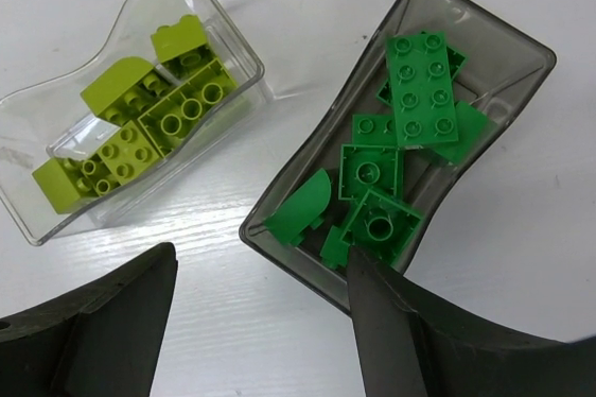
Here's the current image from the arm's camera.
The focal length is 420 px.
Of the dark grey container at (507, 66) and the green brick at (380, 223), the object with the smaller distance to the gripper's fingertips is the green brick.
The green lego at (300, 212) is offset from the green brick at (380, 223), in the camera's directions, by 0.040m to the left, 0.005m up and 0.021m forward.
